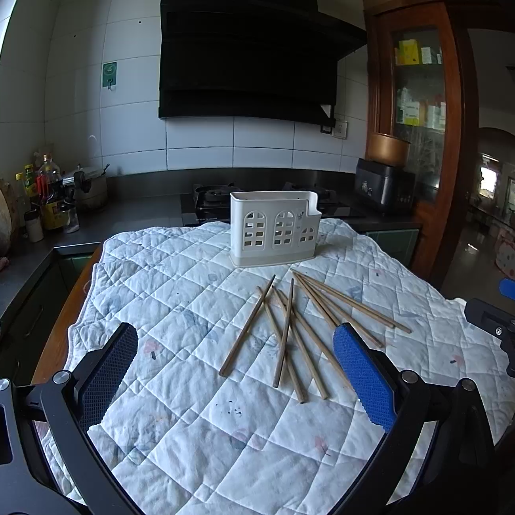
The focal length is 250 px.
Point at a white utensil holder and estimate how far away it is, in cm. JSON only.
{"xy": [273, 226], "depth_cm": 47.5}
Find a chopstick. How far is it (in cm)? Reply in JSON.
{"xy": [233, 351], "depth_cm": 30.2}
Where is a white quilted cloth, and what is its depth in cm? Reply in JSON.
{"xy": [191, 440], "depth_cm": 19.3}
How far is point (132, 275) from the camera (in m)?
0.468
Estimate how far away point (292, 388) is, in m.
0.256
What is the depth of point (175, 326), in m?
0.347
